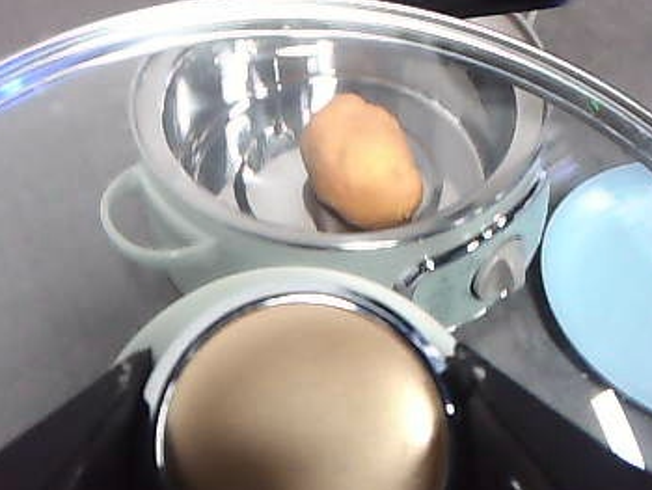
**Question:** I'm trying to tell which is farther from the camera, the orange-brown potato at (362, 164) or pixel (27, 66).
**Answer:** The orange-brown potato at (362, 164)

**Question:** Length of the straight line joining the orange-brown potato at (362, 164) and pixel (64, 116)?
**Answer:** Approximately 28.0 centimeters

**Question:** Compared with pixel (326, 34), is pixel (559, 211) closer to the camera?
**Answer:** Nope

